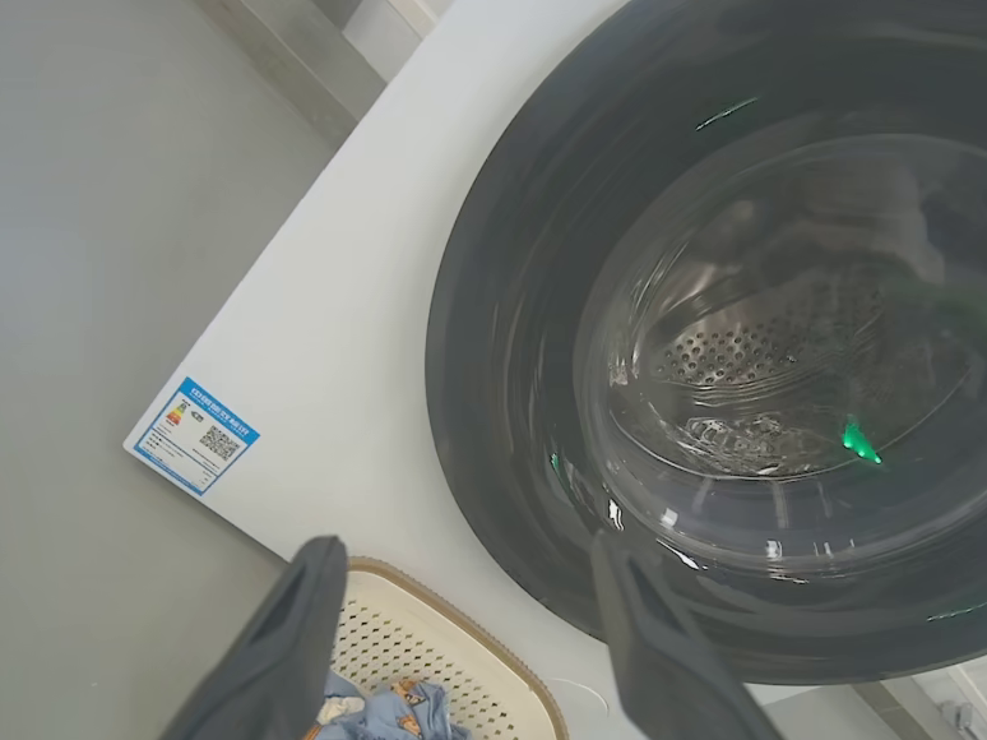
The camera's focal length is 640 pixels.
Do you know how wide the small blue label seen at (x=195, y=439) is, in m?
It's about 0.067 m across.
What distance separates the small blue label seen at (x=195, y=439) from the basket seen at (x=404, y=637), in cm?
Estimated: 23.7 cm.
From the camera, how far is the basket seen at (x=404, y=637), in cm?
Around 54.4 cm.
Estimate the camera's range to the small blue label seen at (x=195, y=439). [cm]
It's roughly 50.0 cm from the lens.
